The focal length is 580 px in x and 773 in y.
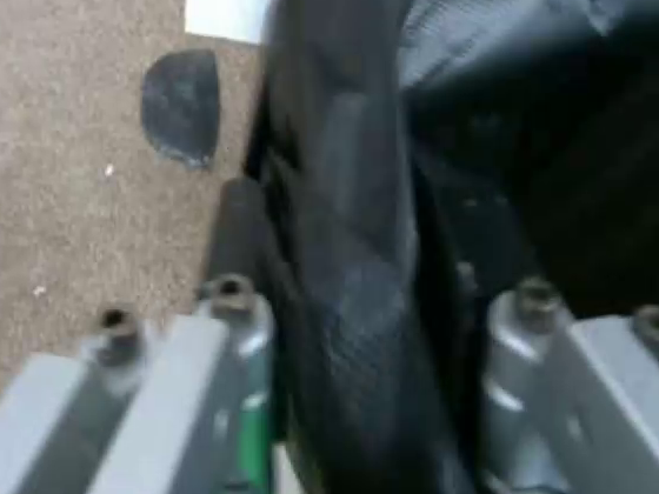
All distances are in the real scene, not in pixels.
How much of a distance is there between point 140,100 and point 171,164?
0.04m

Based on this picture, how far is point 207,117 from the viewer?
1.212 feet

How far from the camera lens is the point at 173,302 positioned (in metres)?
0.34

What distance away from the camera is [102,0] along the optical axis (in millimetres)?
362

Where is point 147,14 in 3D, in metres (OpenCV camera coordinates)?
(-0.121, -0.116, 0.369)

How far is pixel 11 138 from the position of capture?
1.084ft

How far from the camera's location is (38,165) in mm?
333

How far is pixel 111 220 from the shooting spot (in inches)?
13.42

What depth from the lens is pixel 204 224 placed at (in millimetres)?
358

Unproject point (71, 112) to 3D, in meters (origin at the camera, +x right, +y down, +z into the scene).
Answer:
(-0.159, -0.062, 0.344)

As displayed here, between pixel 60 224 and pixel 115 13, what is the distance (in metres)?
0.11

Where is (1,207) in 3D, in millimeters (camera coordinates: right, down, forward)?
(-190, -17, 323)

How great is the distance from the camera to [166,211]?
35.2 cm

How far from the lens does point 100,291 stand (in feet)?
1.09
